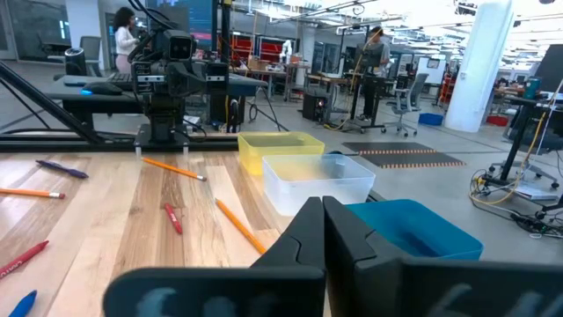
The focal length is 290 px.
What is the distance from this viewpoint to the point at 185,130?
769 mm

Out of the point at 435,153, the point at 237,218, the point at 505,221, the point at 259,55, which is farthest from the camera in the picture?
the point at 259,55

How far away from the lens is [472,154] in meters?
4.34

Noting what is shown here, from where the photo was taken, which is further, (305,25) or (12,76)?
(305,25)

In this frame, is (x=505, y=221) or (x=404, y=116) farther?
(x=404, y=116)

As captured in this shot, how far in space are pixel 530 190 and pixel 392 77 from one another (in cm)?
281.9

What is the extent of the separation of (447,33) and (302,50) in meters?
2.61

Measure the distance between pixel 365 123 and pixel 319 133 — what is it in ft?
3.78

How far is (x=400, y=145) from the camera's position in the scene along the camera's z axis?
433.3cm

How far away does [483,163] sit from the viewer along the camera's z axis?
158.16 inches

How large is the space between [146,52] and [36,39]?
17.038ft

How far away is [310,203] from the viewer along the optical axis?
96mm

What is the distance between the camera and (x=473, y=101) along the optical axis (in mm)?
4912

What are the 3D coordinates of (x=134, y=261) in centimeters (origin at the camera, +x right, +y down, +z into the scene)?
(-18.2, 12.2, 34.0)

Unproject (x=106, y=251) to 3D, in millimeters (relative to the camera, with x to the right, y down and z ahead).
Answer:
(-221, 113, 351)

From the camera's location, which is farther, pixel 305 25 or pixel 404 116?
pixel 404 116

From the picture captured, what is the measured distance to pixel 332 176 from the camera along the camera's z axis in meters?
0.63

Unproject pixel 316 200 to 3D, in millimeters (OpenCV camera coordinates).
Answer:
(11, 14, 99)

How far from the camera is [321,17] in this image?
16.696 feet

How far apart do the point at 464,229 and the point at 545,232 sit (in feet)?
2.39

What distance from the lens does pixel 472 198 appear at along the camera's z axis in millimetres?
2822

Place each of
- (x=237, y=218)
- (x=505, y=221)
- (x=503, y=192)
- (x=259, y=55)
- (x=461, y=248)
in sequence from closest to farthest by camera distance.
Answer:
(x=461, y=248)
(x=237, y=218)
(x=505, y=221)
(x=503, y=192)
(x=259, y=55)

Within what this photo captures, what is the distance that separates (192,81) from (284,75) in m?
4.55
